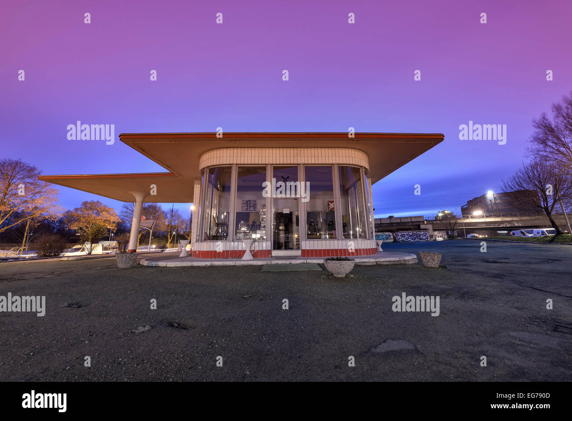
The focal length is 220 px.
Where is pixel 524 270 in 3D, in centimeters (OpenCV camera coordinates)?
(773, 194, 699)

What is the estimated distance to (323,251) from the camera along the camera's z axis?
10.0m

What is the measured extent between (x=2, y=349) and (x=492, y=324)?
248 inches

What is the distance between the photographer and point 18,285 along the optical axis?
5852 mm

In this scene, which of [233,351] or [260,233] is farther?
[260,233]

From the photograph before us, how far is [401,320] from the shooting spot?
3359mm

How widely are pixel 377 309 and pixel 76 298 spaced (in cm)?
604

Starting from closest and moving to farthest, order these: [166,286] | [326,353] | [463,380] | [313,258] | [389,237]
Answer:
1. [463,380]
2. [326,353]
3. [166,286]
4. [313,258]
5. [389,237]

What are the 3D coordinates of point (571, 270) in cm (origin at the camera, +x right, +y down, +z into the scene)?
(887, 186, 670)

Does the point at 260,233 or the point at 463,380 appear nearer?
the point at 463,380

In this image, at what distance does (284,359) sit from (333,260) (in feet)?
13.6

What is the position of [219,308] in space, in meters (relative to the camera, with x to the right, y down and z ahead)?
(-1.21, 1.78, 3.94)

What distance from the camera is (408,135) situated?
30.9 feet

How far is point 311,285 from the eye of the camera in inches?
210

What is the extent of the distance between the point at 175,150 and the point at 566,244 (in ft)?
102

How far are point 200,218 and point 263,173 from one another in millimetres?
4075

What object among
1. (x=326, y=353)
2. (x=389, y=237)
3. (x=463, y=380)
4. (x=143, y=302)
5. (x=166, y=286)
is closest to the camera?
(x=463, y=380)

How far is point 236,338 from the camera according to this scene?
9.12 ft

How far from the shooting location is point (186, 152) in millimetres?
11062

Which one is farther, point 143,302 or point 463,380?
point 143,302

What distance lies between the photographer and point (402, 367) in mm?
2107

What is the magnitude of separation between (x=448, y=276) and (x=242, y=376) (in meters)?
6.63
